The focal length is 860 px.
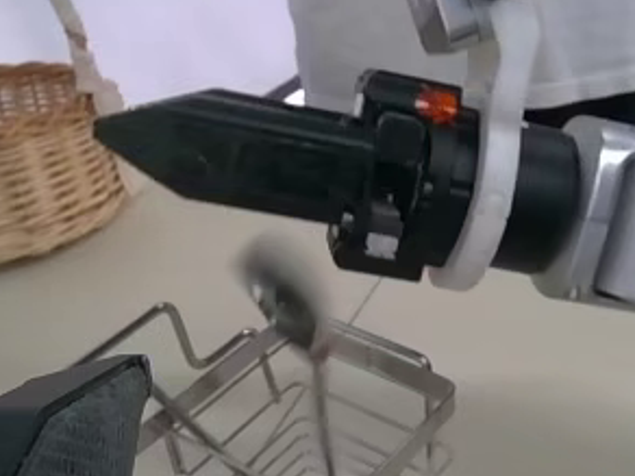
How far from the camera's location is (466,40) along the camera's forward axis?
254mm

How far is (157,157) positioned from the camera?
247mm

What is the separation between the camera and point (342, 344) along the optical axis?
29.9 cm

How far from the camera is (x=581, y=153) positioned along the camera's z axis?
0.257m

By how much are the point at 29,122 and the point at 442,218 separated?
48.2 cm

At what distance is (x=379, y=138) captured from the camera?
0.247 meters

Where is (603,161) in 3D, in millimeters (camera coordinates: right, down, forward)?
(81, -21, 246)

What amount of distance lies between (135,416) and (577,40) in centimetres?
86.7

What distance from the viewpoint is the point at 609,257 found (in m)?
0.254

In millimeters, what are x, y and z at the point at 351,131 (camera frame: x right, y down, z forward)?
(10, -30, 251)

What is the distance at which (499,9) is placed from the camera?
250 mm

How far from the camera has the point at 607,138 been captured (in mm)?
247

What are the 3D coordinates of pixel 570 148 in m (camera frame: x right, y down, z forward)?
(0.075, -0.026, 0.258)

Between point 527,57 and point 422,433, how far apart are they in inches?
4.56

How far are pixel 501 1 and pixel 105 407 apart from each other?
19.6 cm

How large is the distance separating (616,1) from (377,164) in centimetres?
73.6

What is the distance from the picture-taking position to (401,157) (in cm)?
24.5

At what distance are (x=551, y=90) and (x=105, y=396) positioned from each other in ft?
2.830
